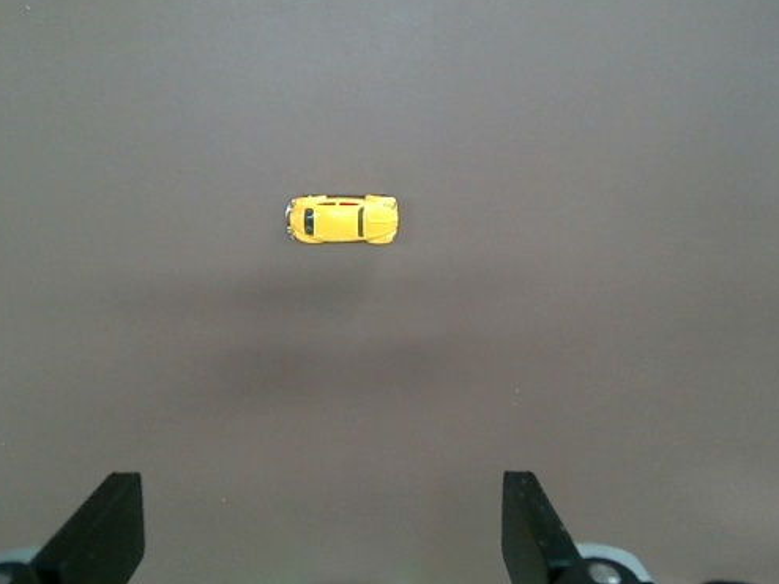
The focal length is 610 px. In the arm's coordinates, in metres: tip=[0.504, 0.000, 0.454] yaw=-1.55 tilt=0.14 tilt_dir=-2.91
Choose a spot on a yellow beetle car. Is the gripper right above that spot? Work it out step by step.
Yellow beetle car: at (314, 218)
Where the gripper would land: (338, 213)
Gap right in the picture ≈ -0.023 m
Gap up in the picture ≈ -0.005 m
Picture right, in the arm's axes = (cos(yaw), sin(yaw)) = (cos(-1.55), sin(-1.55)) = (0.021, -1.000)
Picture up, in the arm's axes = (-sin(yaw), cos(yaw)) = (1.000, 0.021)
Move = gap right * picture right + gap up * picture up = -0.023 * (0.021, -1.000) + (-0.005) * (1.000, 0.021) = (-0.005, 0.023) m
Target = tip + move = (0.504, 0.000) + (-0.005, 0.023) = (0.499, 0.023) m
Distance to move = sqrt((-0.005)^2 + 0.023^2) = 0.024 m
Lined up (within 0.02 m)? 0.024 >= 0.02, so no
